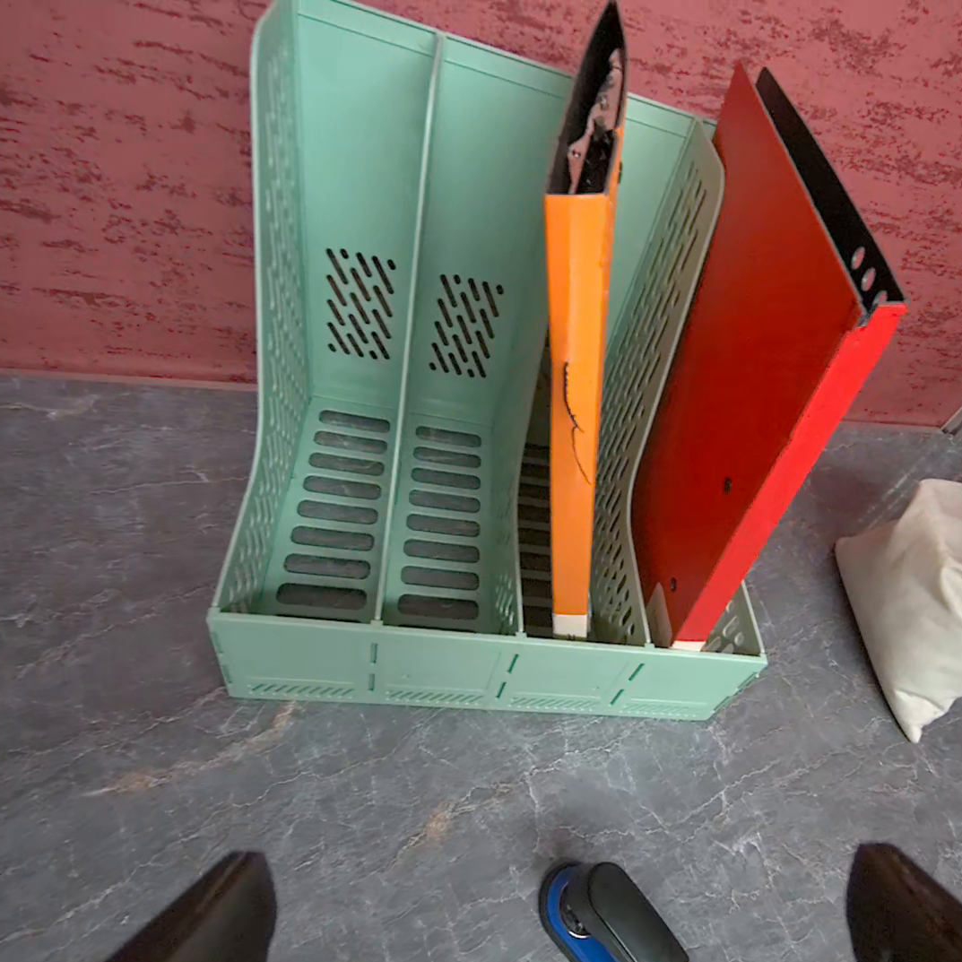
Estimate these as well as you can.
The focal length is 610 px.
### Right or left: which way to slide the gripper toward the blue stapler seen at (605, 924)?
Right for the blue stapler seen at (605, 924).

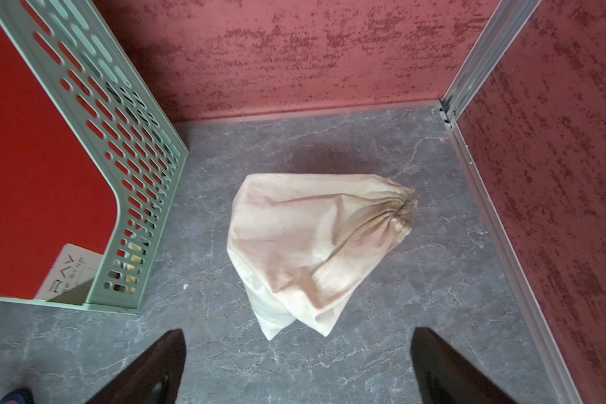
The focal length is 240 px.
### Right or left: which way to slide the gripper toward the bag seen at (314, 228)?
Right for the bag seen at (314, 228).

